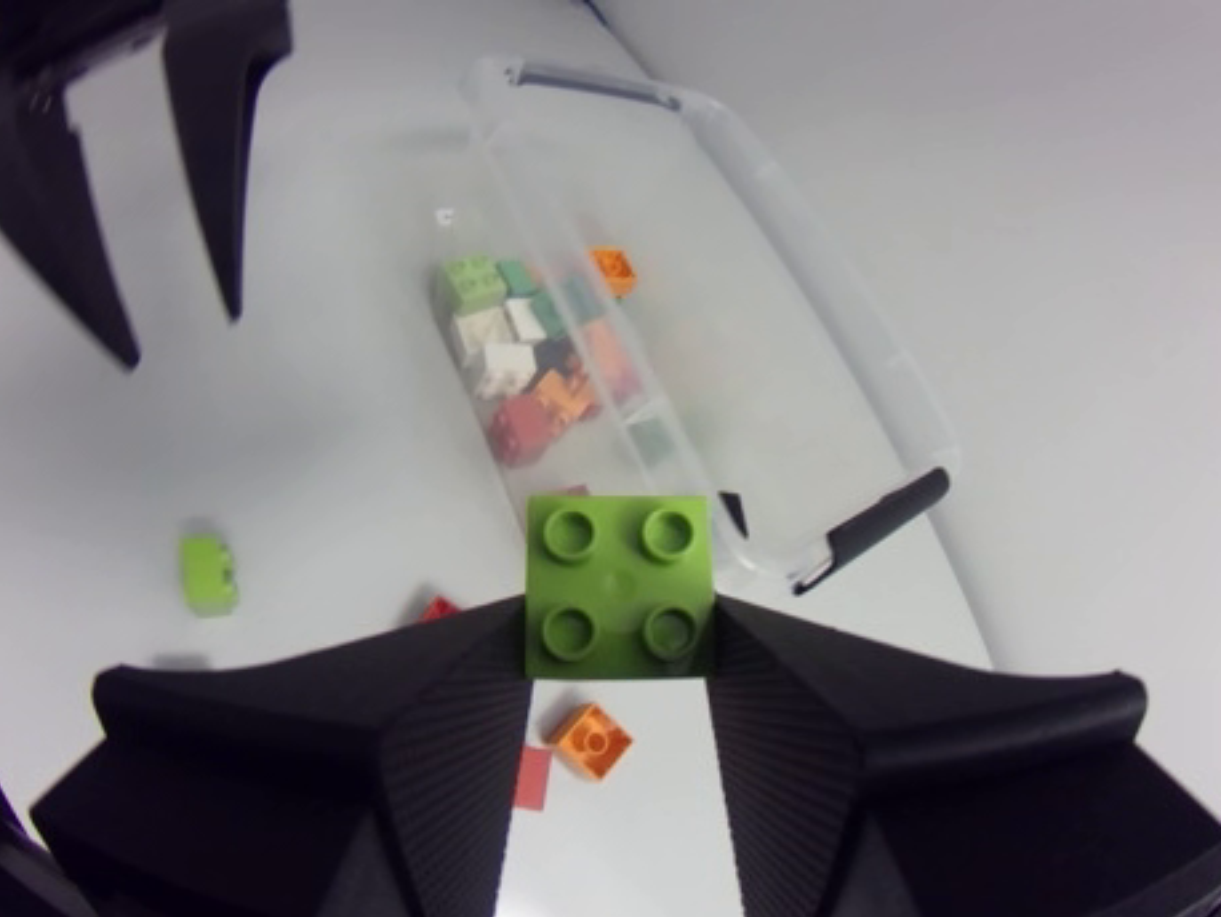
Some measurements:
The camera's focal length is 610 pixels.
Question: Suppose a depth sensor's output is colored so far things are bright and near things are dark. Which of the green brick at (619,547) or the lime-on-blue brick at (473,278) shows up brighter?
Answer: the lime-on-blue brick

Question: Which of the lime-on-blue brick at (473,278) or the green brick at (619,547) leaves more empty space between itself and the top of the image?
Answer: the green brick

